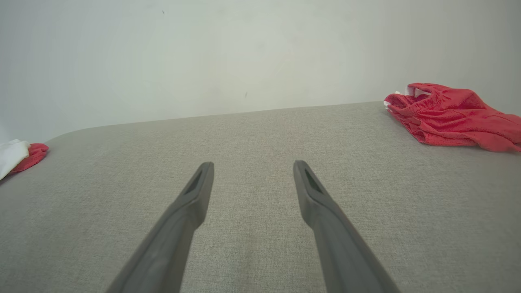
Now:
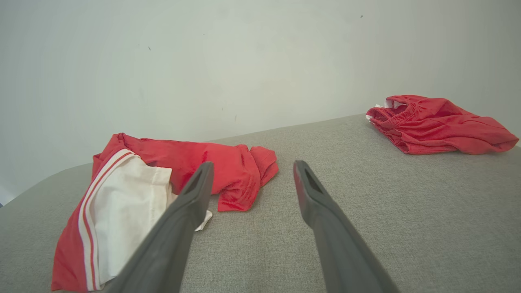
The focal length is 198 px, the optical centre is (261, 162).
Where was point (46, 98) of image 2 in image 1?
[55, 57]
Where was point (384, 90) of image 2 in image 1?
[404, 79]
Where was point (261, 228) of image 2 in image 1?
[265, 201]
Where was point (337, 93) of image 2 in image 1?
[355, 78]
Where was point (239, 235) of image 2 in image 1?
[242, 206]
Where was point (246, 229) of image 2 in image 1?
[249, 201]
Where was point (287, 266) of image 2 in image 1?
[288, 240]
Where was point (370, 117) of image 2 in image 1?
[388, 103]
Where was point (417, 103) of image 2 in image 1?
[441, 92]
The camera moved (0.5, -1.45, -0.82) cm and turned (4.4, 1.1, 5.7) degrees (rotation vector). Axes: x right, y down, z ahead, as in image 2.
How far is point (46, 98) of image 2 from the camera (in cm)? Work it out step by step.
In image 1: (55, 57)
Lens distortion: too large to triangulate
Depth ≈ 62.5 cm
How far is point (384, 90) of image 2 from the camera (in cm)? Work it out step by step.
In image 1: (404, 79)
Lens distortion: small
Without the rotation = (404, 79) rotated by (-4.4, -1.1, -5.7) degrees = (386, 84)
Shift in y = 84 - 90 = -6 px, too small to triangulate
Depth ≈ 58.3 cm
